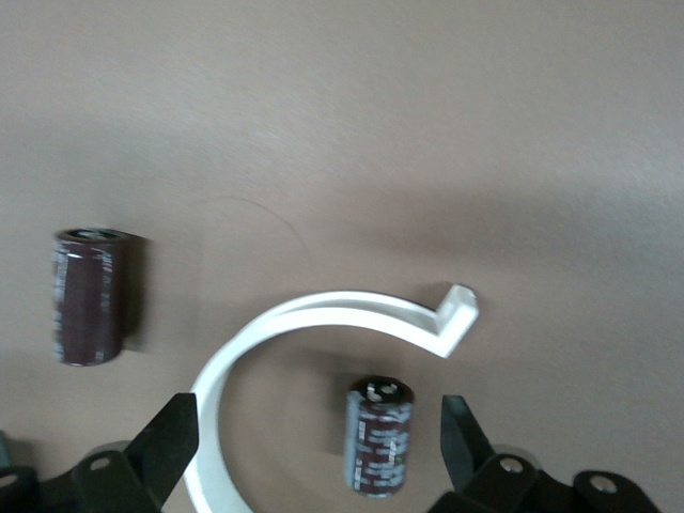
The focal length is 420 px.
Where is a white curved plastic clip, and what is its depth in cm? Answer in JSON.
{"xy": [435, 331], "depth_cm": 17.6}
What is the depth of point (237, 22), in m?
0.181
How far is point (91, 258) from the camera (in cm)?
18.7
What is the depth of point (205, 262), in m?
0.205
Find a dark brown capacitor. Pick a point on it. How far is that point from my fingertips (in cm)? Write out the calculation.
Where the fingertips would meet: at (319, 417), depth ≈ 16.4 cm
Dark brown capacitor: at (89, 255), depth ≈ 18.7 cm
Ahead = object depth - fingertip depth = 18.7 - 16.4 = 2.3 cm
Right of the fingertips ≈ -10.6 cm
Down from the fingertips ≈ -6.5 cm
Distance = √(ahead² + right² + down²) = √(2.3² + (-10.6)² + (-6.5)²) = 12.6 cm
